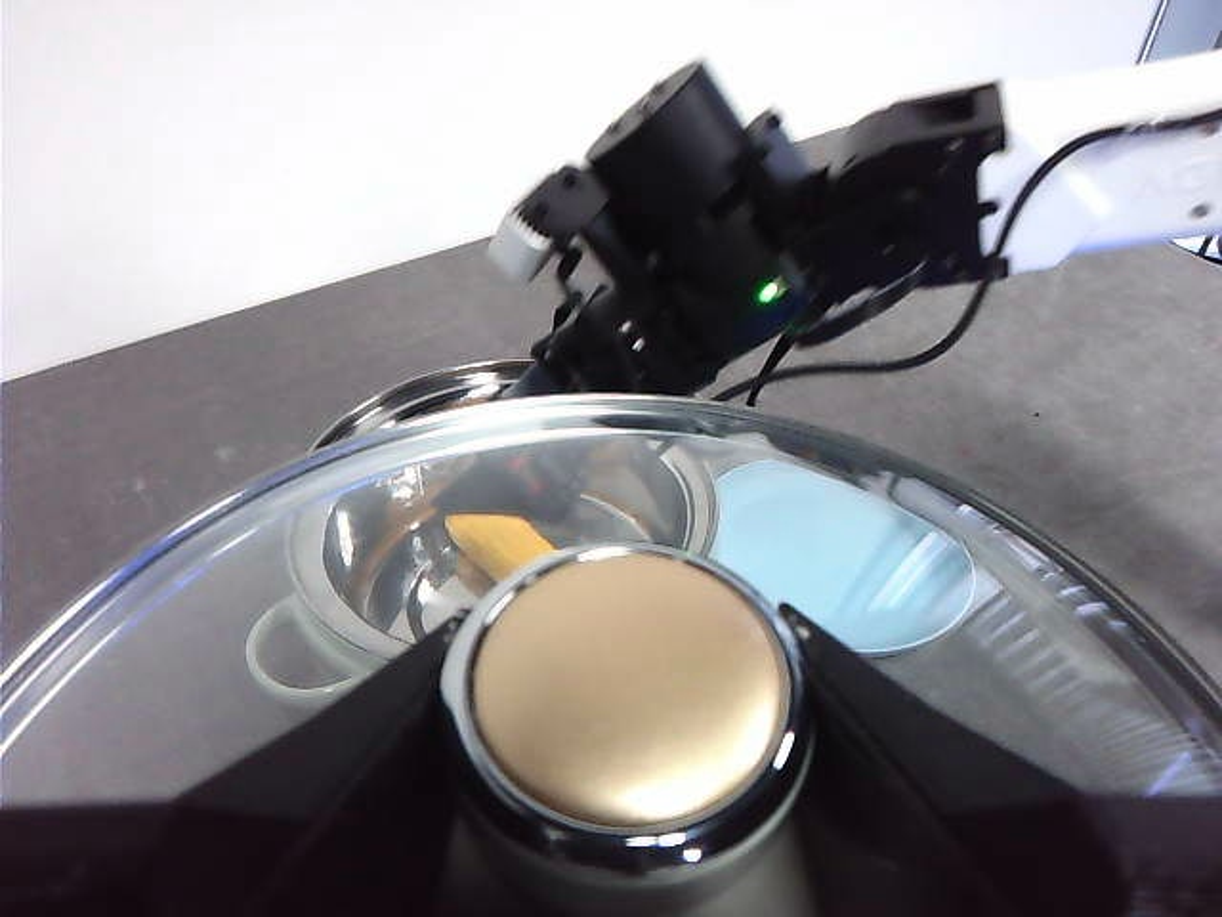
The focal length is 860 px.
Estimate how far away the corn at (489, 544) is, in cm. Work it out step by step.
Actual span: about 1.5 cm
Edge pixels: (470, 564), (517, 516)
Span in the image = sqrt((517 - 470)^2 + (564 - 516)^2) = 67 px
Depth = focal length * actual span / span in the image = 860 * 1.5 / 67 = 19.3 cm
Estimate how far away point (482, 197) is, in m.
0.932
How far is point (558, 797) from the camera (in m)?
0.086
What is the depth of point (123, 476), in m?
0.681
